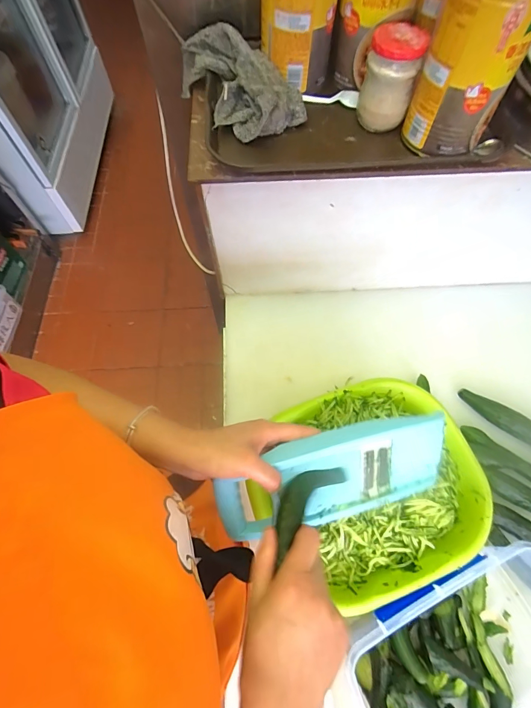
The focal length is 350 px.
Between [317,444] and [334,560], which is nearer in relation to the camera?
[317,444]

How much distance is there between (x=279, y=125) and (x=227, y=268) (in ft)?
0.899

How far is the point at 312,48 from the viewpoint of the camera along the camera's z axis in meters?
0.466

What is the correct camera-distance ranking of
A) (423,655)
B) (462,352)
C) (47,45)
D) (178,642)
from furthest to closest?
(47,45)
(462,352)
(423,655)
(178,642)

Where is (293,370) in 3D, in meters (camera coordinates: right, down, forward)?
(0.055, 0.031, 0.671)

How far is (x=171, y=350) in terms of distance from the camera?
1.550 metres

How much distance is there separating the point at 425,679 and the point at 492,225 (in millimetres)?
675

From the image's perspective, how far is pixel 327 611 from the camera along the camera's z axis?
27.8 centimetres

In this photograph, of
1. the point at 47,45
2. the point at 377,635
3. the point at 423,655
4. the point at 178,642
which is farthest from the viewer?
the point at 47,45

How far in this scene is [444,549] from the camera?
472 millimetres

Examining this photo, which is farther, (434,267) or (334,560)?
(434,267)

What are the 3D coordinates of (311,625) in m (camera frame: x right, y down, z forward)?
(0.035, 0.207, 0.268)

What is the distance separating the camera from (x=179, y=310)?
1.619 meters

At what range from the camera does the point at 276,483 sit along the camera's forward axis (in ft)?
1.119

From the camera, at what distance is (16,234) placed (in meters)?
1.470

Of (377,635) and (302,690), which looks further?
(377,635)

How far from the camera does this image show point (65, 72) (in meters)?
1.527

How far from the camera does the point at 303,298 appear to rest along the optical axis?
2.473ft

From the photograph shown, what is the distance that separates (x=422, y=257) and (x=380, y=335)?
0.168 meters

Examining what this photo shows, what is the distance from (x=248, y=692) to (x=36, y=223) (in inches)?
71.43

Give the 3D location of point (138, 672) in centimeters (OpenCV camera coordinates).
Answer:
(-6.8, 17.0, 18.7)

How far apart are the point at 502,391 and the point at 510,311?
0.185 m

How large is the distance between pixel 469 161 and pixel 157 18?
1.514ft
